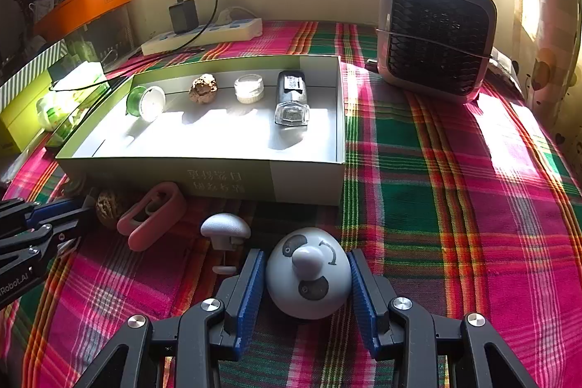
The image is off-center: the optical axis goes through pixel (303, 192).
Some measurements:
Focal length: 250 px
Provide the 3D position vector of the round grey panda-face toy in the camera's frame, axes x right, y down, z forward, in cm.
[0.2, 3.1, 10.1]
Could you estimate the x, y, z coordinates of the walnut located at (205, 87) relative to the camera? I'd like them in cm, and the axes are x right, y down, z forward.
[-9.1, -9.7, 20.9]
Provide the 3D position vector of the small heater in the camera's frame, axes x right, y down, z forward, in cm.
[12.0, -15.2, 16.6]
